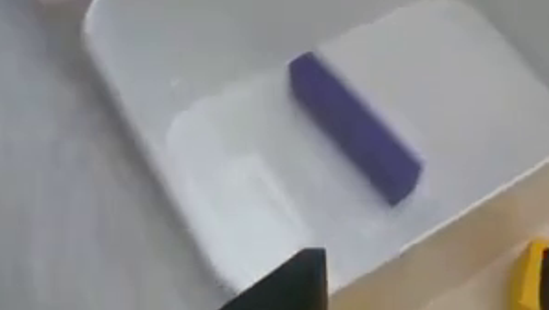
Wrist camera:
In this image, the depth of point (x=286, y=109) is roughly 289 millimetres.
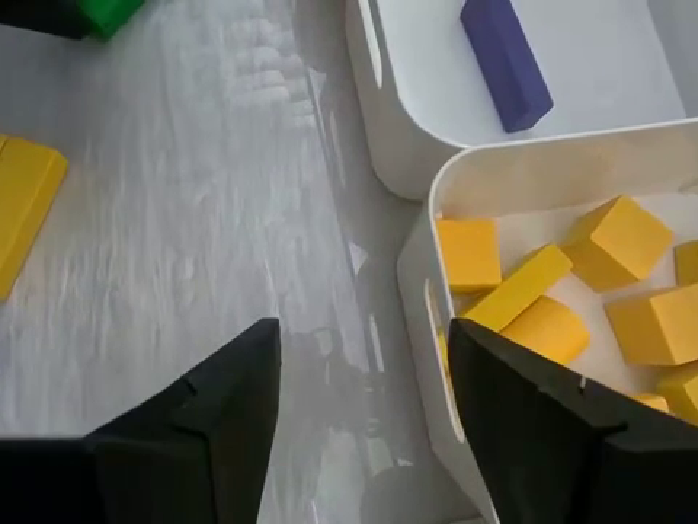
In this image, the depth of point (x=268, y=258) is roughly 230 millimetres.
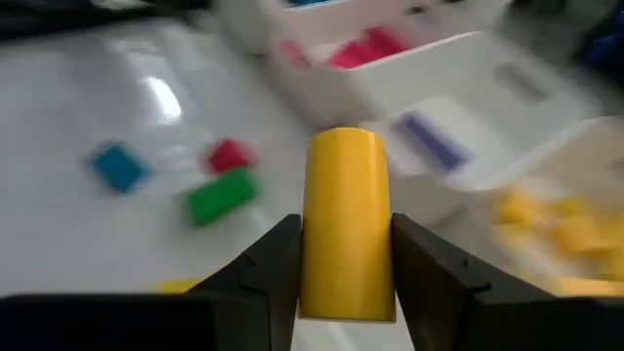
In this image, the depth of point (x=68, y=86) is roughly 327 millimetres.
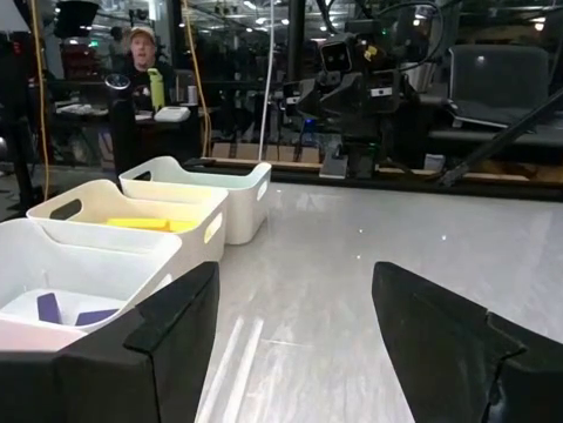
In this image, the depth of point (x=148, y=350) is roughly 59 millimetres.
